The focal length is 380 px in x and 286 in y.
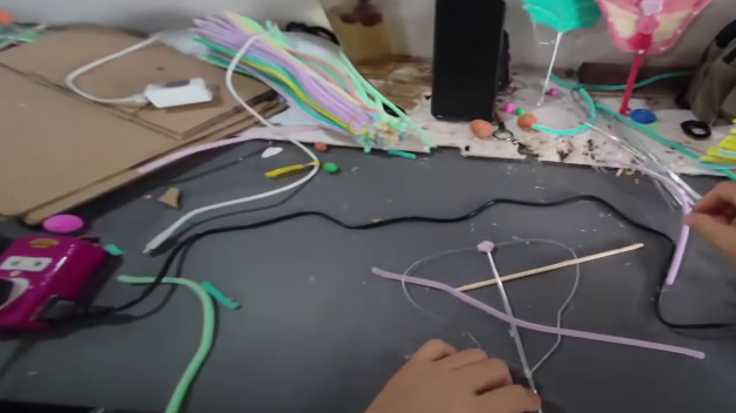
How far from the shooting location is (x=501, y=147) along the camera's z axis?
42.6 cm

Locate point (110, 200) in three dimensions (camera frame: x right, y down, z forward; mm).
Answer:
(-249, -3, 524)

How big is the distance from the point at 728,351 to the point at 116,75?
783 millimetres

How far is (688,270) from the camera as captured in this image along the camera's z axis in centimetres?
27.5

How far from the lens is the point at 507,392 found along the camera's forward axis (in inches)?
8.34

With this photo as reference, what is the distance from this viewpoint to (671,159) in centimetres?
36.2

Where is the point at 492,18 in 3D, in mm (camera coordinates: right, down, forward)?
(138, -278, 434)

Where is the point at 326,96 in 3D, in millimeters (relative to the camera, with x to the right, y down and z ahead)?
(-36, -154, 468)

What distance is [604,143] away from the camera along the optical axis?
15.83 inches

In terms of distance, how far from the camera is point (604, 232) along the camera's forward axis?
0.33 metres

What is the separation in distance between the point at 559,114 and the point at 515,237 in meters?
0.24

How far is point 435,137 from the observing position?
47.2 centimetres

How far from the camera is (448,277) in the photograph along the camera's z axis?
1.111ft

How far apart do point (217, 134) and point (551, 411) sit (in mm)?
510

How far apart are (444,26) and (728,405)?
0.56 m

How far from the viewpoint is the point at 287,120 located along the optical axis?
0.54 meters
